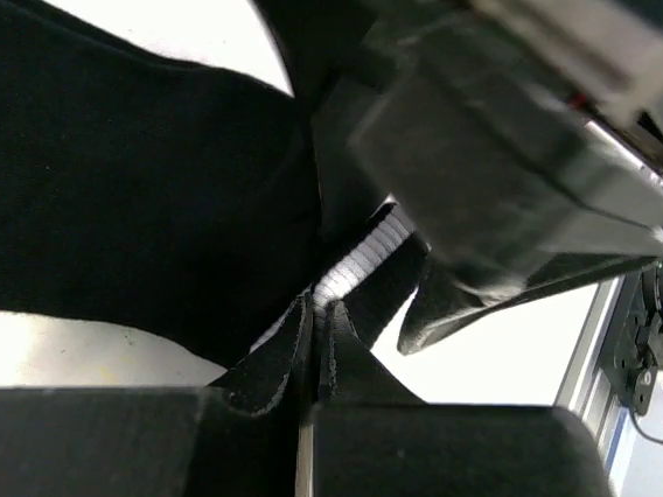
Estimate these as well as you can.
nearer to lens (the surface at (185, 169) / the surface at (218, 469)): surface at (218, 469)
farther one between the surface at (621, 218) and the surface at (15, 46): surface at (15, 46)
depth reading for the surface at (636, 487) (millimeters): 322
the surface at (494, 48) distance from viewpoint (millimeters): 46
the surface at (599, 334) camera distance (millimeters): 309
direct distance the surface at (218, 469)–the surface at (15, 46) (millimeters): 132
